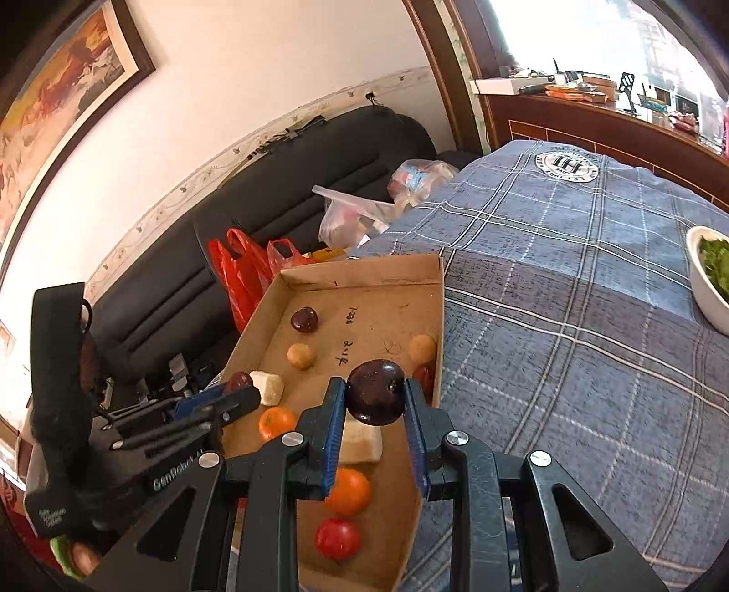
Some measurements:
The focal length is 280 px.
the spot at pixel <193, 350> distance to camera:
989 millimeters.
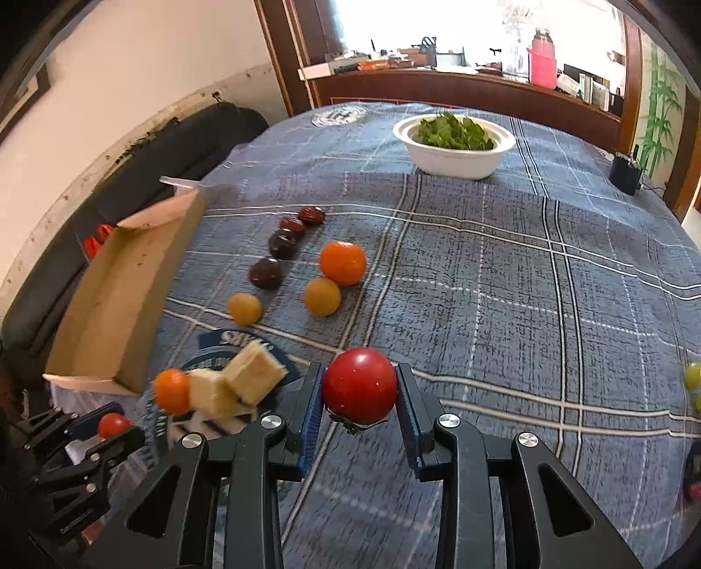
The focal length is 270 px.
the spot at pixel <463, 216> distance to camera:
239 millimeters.
